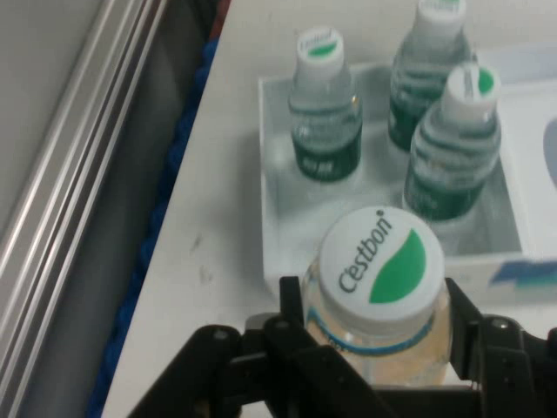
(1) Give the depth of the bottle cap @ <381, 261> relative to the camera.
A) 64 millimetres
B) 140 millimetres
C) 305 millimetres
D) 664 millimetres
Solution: B) 140 millimetres
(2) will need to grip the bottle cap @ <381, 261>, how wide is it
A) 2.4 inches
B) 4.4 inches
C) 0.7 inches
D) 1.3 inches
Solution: D) 1.3 inches
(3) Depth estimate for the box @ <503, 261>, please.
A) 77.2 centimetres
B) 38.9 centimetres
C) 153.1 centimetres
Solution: B) 38.9 centimetres
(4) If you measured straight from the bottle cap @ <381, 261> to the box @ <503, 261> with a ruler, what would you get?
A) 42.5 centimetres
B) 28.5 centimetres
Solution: B) 28.5 centimetres
